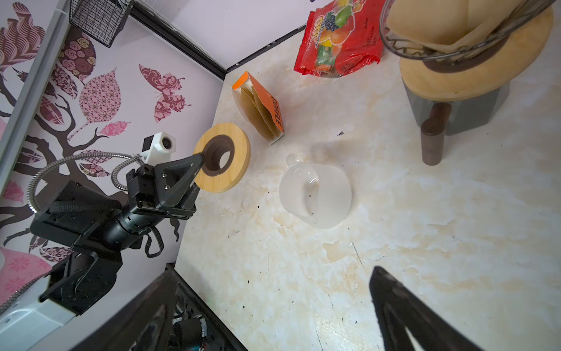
Prompt: Suppose a fan blew on the dripper seen at (x=402, y=51) from the side that faces the centre of the picture. Which way would it get pushed, left or right?
Response: right

Prompt: On a round trip from its current spot to the dripper seen at (x=402, y=51) and back, does the gripper's outbound leg head left in the camera view?
Response: no

Prompt: Seen from the camera, would moving rightward make the gripper's sideways miss of the grey cup seen at (x=473, y=114) worse?
Response: no

Prompt: Judged from the camera's view, is the sentence 'the grey cup seen at (x=473, y=114) is not on the gripper's left' true or false?
Response: true

